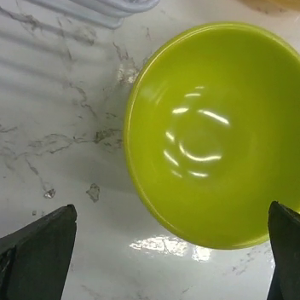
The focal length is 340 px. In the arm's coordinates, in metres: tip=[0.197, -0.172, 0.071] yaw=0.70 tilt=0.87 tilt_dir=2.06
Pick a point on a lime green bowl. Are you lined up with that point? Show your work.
Lime green bowl: at (227, 137)
Where the gripper would land if lowered vertically: (166, 208)
Gap right in the image ~ 0.047 m
Gap up in the image ~ 0.037 m
Image right, in the arm's axes = (cos(yaw), sin(yaw)) = (cos(0.70), sin(0.70)) = (0.765, 0.644)
Image up, in the arm's axes = (-sin(yaw), cos(yaw)) = (-0.644, 0.765)
Move = gap right * image right + gap up * image up = 0.047 * (0.765, 0.644) + 0.037 * (-0.644, 0.765) = (0.012, 0.059) m
New position = tip + move = (0.197, -0.172) + (0.012, 0.059) = (0.209, -0.113) m
Length of the move = sqrt(0.012**2 + 0.059**2) = 0.060 m
Lined up (within 0.02 m)? 0.060 >= 0.02, so no
